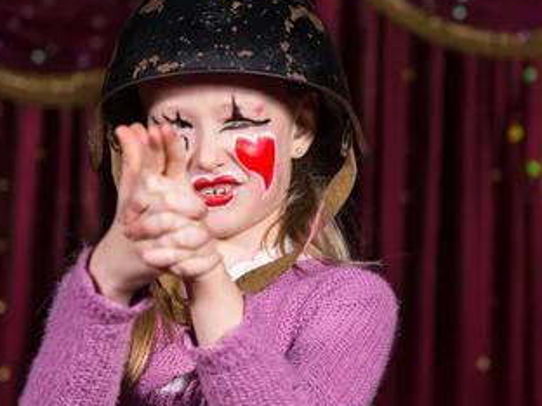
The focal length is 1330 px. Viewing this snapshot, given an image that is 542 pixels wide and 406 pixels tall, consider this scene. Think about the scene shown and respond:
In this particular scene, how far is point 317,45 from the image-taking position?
1373 millimetres

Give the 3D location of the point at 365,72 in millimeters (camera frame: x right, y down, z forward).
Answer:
(212, -293, 2975)

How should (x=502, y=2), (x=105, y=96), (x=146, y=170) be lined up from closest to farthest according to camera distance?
(x=146, y=170) → (x=105, y=96) → (x=502, y=2)

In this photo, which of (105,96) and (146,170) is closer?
(146,170)

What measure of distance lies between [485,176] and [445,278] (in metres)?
0.25

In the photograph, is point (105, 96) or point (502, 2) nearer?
point (105, 96)

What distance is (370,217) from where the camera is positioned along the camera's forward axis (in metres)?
2.99

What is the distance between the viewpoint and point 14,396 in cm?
309

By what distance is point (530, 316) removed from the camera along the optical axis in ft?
9.71

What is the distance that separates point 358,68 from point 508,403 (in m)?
0.81

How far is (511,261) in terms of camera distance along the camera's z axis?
2952 mm

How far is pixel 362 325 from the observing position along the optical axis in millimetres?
1290

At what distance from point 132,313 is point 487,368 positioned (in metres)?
1.95

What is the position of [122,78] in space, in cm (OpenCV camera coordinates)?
(-15, -13, 135)

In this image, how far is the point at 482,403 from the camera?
2936 millimetres

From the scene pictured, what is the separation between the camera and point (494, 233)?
2.97 m

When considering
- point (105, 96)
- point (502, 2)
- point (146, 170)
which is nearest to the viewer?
point (146, 170)

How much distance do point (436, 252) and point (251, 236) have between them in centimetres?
158

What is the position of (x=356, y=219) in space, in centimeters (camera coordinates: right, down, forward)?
(19, 4, 293)

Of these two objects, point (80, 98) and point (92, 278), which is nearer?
point (92, 278)

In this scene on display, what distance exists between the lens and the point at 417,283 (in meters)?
2.98

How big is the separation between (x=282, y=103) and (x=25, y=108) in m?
1.79
